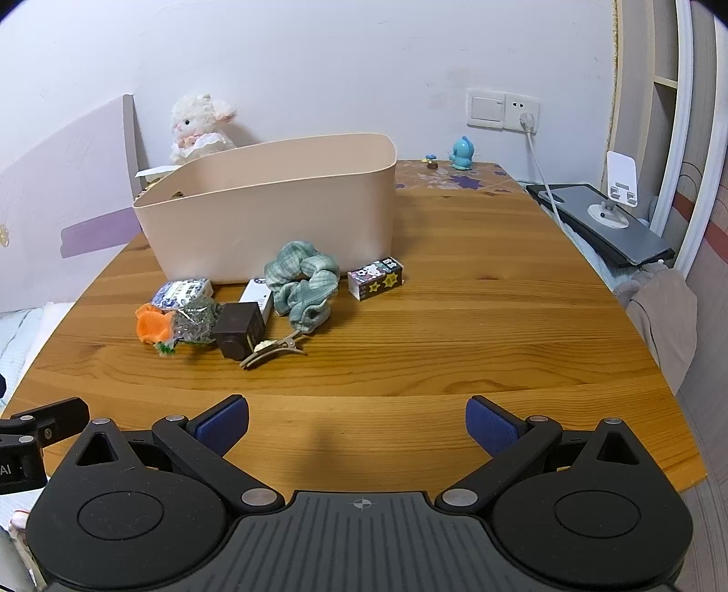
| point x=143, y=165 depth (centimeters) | 68.0 |
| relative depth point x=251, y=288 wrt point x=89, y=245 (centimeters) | -36.5 |
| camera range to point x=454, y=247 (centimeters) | 40.0 |
